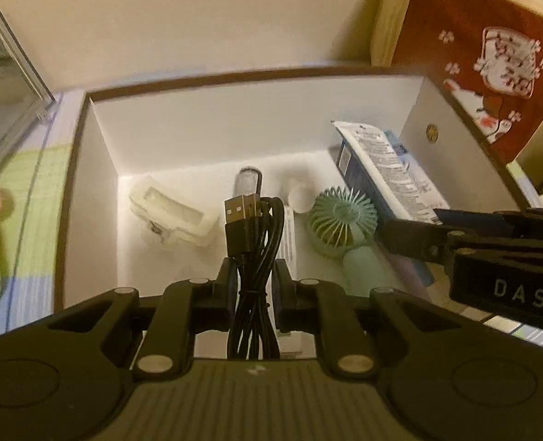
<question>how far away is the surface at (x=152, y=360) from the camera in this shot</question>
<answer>Roughly 6.3 centimeters from the viewpoint.</answer>
